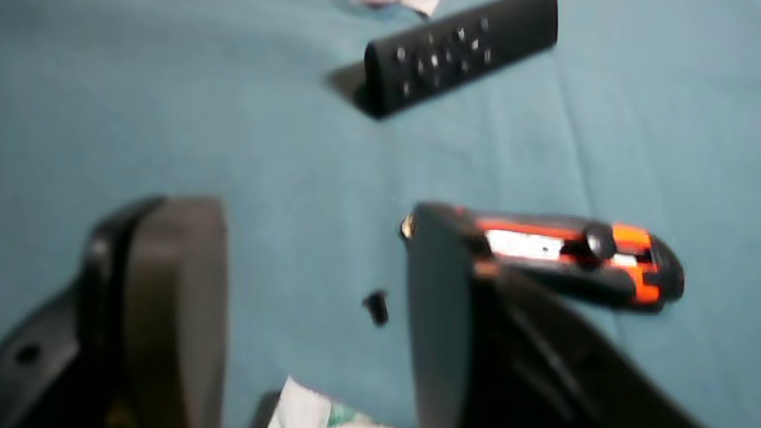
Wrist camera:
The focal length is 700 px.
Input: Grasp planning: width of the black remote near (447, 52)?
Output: 36 mm
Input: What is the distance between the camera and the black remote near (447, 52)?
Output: 382 mm
